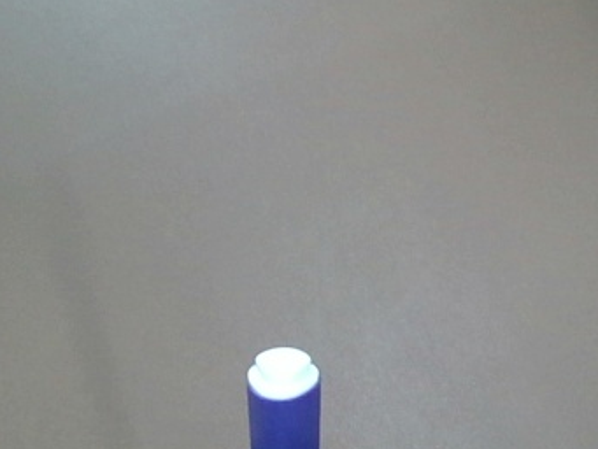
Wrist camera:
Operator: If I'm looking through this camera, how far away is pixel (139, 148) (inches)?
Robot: approximately 16.5 in
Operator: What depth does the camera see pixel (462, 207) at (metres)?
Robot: approximately 0.399 m
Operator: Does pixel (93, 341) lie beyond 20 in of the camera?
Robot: no
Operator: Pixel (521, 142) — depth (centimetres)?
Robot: approximately 41.8 cm
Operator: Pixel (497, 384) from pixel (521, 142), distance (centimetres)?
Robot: approximately 15.4 cm
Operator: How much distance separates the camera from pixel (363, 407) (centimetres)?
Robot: approximately 34.9 cm
